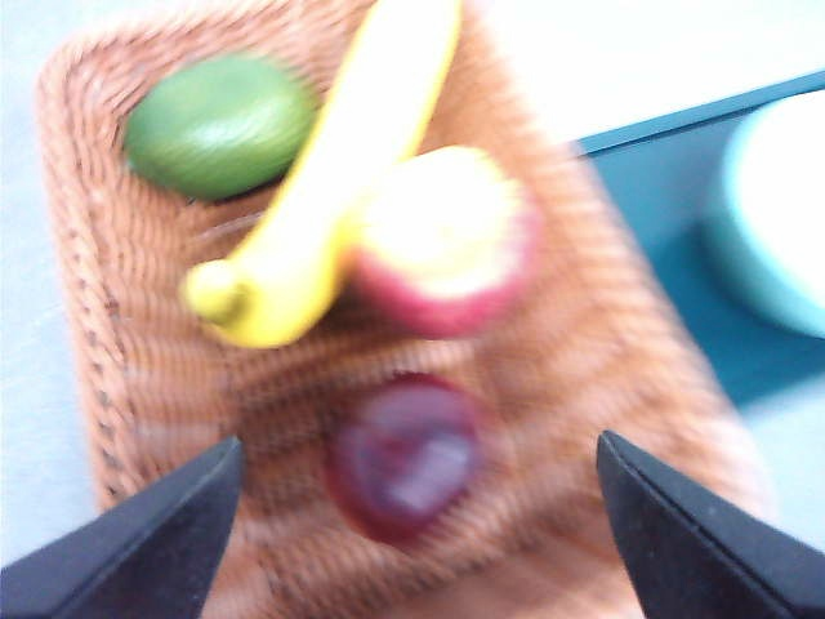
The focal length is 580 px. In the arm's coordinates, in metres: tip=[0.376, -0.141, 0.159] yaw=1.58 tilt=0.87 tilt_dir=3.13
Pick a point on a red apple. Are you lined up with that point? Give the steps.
Red apple: pixel (445, 245)
Where the gripper would land if it went straight down: (421, 513)
Offset right in the picture ≈ 0.008 m
Offset up in the picture ≈ 0.086 m
Picture right, in the arm's axes = (cos(yaw), sin(yaw)) = (cos(1.58), sin(1.58)) = (-0.009, 1.000)
Picture up, in the arm's axes = (-sin(yaw), cos(yaw)) = (-1.000, -0.009)
Move = offset right * picture right + offset up * picture up = 0.008 * (-0.009, 1.000) + 0.086 * (-1.000, -0.009) = (-0.086, 0.007) m
Target = tip + move = (0.376, -0.141) + (-0.086, 0.007) = (0.290, -0.134) m
Distance to move = sqrt((-0.086)^2 + 0.007^2) = 0.086 m
Lined up (within 0.02 m)? 0.086 >= 0.02, so no
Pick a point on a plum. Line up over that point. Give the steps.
Plum: pixel (405, 454)
Where the gripper would land if it went straight down: (421, 513)
Offset right in the picture ≈ -0.005 m
Offset up in the picture ≈ 0.016 m
Picture right, in the arm's axes = (cos(yaw), sin(yaw)) = (cos(1.58), sin(1.58)) = (-0.009, 1.000)
Picture up, in the arm's axes = (-sin(yaw), cos(yaw)) = (-1.000, -0.009)
Move = offset right * picture right + offset up * picture up = -0.005 * (-0.009, 1.000) + 0.016 * (-1.000, -0.009) = (-0.016, -0.005) m
Target = tip + move = (0.376, -0.141) + (-0.016, -0.005) = (0.360, -0.146) m
Distance to move = sqrt((-0.016)^2 + (-0.005)^2) = 0.017 m
Lined up to begin with (within 0.02 m)? 0.017 < 0.02, so yes
